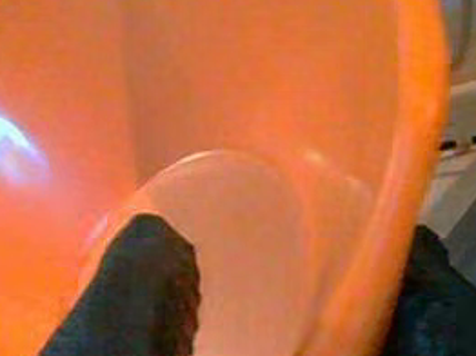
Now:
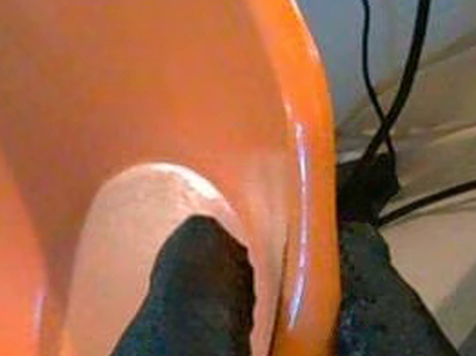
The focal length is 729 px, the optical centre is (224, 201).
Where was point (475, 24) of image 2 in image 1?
out of view
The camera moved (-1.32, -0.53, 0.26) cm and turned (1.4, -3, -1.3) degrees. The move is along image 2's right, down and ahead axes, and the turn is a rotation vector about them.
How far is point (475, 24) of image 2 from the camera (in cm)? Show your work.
Match in image 1: out of view, so can't triangulate
Depth: about 45.1 cm
